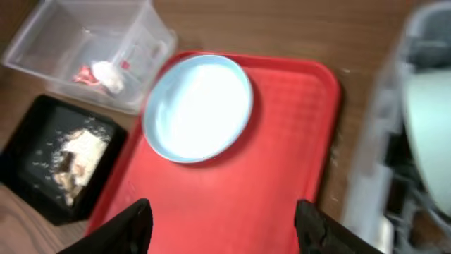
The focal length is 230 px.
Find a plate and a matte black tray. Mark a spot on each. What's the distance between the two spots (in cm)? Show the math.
Plate: at (201, 99), depth ≈ 38.2 cm
Matte black tray: at (53, 117), depth ≈ 50.2 cm
Offset across the image ≈ 33.9 cm
Depth offset = 50.2 − 38.2 = 12.0 cm
Straight-line distance = √(offset across the image² + depth offset²) = √(33.9² + 12.0²) = 36.0 cm
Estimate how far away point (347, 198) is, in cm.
26.2
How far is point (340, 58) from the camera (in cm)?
32.8
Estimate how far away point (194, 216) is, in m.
0.317
